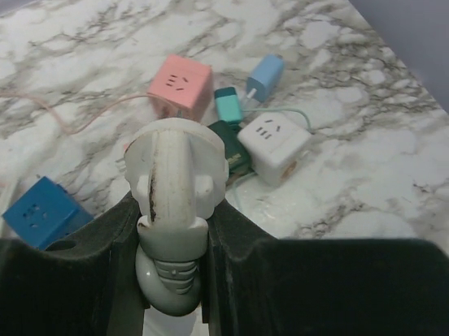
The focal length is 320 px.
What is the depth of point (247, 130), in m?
0.342
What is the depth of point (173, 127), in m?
0.104
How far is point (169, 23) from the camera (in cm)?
48.2
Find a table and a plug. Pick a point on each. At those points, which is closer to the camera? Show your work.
Table: at (319, 36), depth ≈ 44.4 cm
Plug: at (172, 162), depth ≈ 9.7 cm
Compare the depths: 9.7 < 44.4
Closer to the camera: plug
